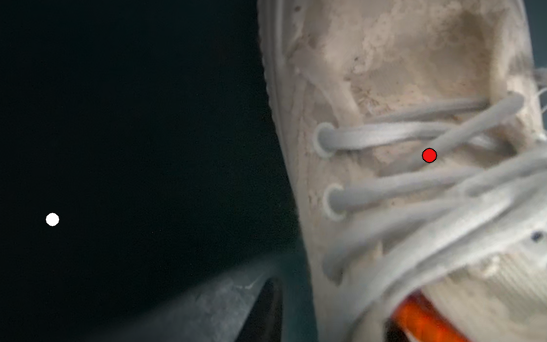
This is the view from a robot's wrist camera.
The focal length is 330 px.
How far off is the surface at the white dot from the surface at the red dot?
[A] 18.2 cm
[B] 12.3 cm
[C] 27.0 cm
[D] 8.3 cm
[B] 12.3 cm
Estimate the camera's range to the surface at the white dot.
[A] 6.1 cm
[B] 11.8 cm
[B] 11.8 cm
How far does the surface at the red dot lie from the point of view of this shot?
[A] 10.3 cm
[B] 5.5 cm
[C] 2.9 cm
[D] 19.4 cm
[A] 10.3 cm
